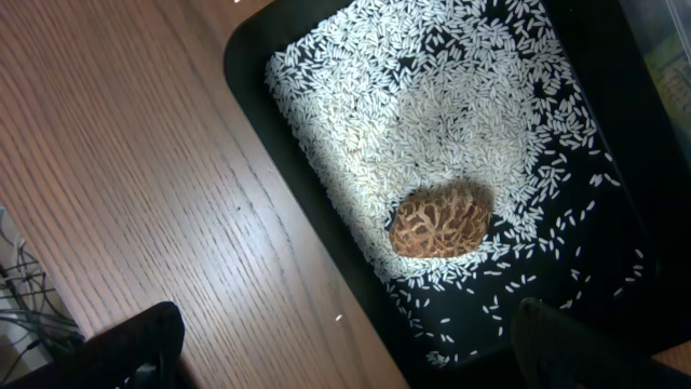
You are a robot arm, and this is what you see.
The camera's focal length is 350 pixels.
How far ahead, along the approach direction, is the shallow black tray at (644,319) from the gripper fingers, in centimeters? ~9.5 centimeters
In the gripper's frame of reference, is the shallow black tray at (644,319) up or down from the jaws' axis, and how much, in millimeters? 98 millimeters down
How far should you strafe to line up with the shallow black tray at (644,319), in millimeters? 191 millimeters to the right
